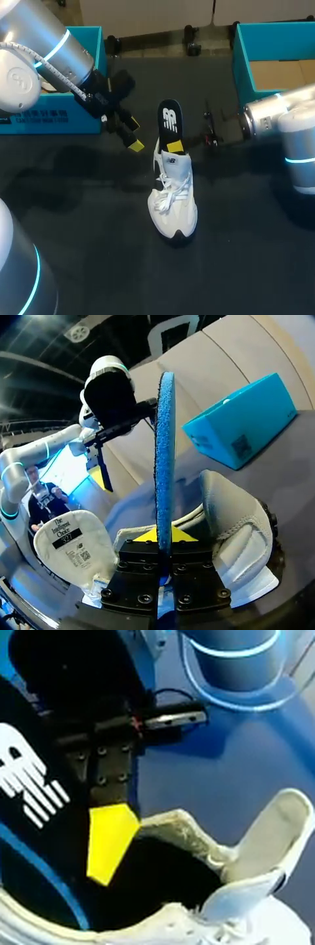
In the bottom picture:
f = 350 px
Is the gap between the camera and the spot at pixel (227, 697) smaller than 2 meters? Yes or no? yes
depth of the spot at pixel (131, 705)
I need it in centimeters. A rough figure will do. approximately 21 centimeters
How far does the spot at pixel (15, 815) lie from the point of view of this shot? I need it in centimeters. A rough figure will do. approximately 11 centimeters
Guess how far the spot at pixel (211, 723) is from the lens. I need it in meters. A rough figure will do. approximately 0.54 meters
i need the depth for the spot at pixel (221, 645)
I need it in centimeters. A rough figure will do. approximately 32 centimeters
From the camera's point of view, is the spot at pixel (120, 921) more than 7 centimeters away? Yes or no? yes
